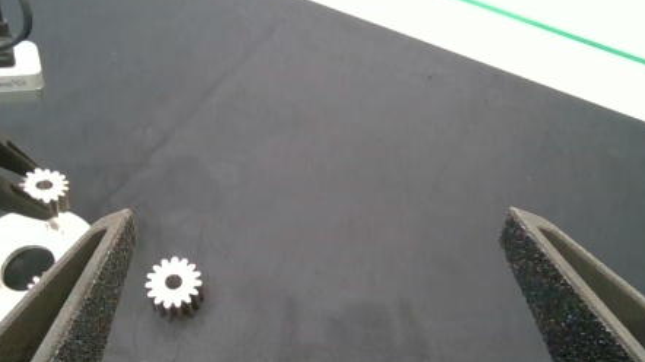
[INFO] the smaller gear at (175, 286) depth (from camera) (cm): 45
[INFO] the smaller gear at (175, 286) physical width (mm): 49
